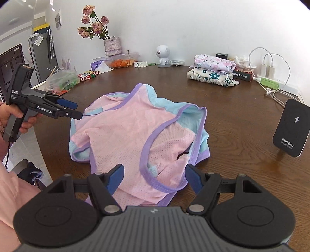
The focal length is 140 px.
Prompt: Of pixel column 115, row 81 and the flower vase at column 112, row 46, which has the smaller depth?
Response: Pixel column 115, row 81 is nearer.

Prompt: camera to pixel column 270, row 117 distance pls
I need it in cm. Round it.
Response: Around 28 cm.

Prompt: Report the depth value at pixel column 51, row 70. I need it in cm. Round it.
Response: Depth: 237 cm.

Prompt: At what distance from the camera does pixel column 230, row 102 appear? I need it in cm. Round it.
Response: The depth is 35 cm.

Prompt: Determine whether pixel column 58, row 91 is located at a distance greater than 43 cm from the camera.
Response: yes

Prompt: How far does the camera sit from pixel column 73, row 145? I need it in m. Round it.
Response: Approximately 0.24 m.

